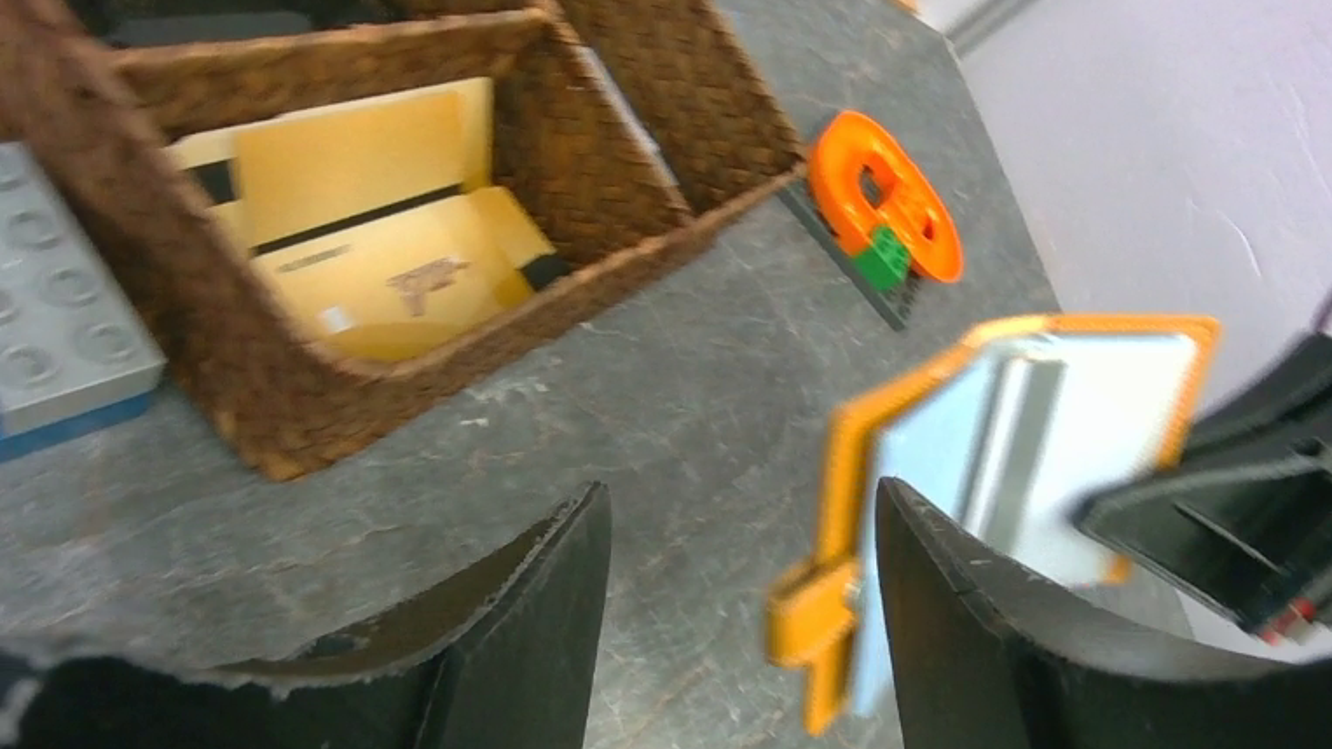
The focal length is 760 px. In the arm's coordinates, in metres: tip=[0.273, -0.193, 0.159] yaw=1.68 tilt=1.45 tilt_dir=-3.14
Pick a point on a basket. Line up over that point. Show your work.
Basket: at (301, 402)
Spot straight below the gripper: (443, 639)
Offset right in the picture ~ -0.068 m
Offset up in the picture ~ 0.041 m
Picture right, in the arm's axes = (cos(yaw), sin(yaw)) = (cos(1.68), sin(1.68)) = (-0.109, 0.994)
Picture up, in the arm's axes = (-sin(yaw), cos(yaw)) = (-0.994, -0.109)
Move = offset right * picture right + offset up * picture up = -0.068 * (-0.109, 0.994) + 0.041 * (-0.994, -0.109) = (-0.033, -0.072) m
New position = tip + move = (0.273, -0.193) + (-0.033, -0.072) = (0.240, -0.265) m
Length of the move = sqrt((-0.033)**2 + (-0.072)**2) = 0.079 m
Lined up already (within 0.02 m)? 0.079 >= 0.02, so no
